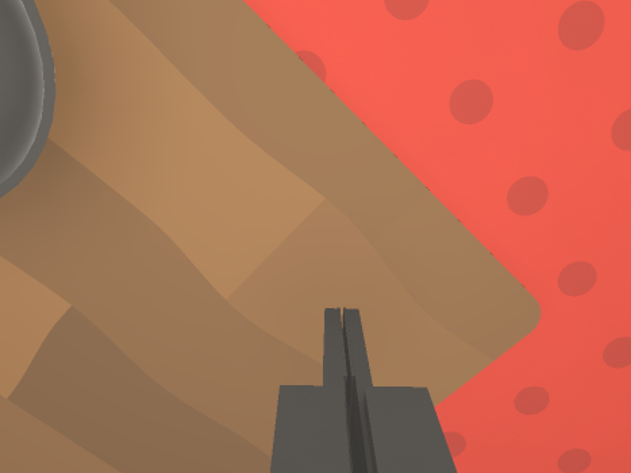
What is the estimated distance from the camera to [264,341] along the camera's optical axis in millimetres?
181

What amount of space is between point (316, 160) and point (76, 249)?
9.0 cm

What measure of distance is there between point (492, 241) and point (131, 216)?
0.410 ft

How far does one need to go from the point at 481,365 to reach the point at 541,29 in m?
0.12

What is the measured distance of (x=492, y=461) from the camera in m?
0.20

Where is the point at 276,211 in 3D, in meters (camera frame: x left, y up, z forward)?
(0.013, 0.009, 0.163)

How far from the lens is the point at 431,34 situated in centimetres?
14.5

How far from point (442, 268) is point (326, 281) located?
41 mm

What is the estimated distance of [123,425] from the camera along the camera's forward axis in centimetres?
19.5

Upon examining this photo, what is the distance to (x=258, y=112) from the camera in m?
0.15

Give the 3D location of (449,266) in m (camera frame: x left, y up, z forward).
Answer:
(-0.047, -0.011, 0.169)

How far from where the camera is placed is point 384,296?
0.17 m

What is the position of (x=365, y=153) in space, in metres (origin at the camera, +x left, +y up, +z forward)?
(-0.016, 0.027, 0.156)

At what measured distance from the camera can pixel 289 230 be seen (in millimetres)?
166

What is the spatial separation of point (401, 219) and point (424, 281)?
0.083 feet

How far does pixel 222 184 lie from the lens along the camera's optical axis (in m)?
0.16

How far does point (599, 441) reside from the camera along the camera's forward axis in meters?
0.20
